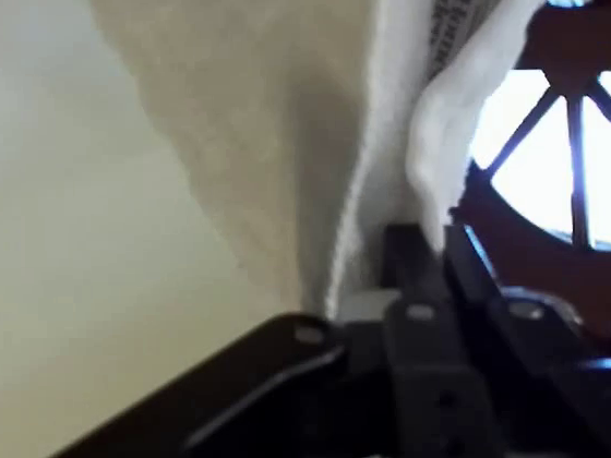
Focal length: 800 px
Could you check which is nearer to the camera, the spot at (x=463, y=381) or the spot at (x=59, y=197)?

The spot at (x=463, y=381).

Depth estimate for the spot at (x=367, y=360), please. Report lengths in meters.

Around 0.13 m.

I need the actual distance from the spot at (x=40, y=69) to the spot at (x=367, y=360), not the on-screen one. Report lengths in meters.

Around 1.35 m.

How far is the spot at (x=69, y=227) from me, looking through this camera, in meters?

Around 1.44 m.

How far away from the viewer does the spot at (x=590, y=92) sit, in meters?

Around 1.34 m.

What is the depth value of the spot at (x=40, y=69), in meters?

Around 1.36 m.

Work out how far the spot at (x=12, y=148) is from the camera's viewpoint. Report lengths in meters.

Around 1.36 m.

